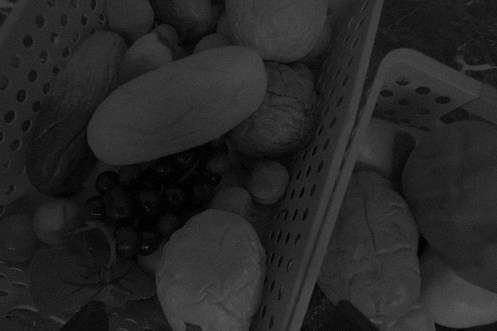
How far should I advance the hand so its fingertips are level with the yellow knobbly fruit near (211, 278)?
3.6 cm
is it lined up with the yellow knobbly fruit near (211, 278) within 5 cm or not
yep
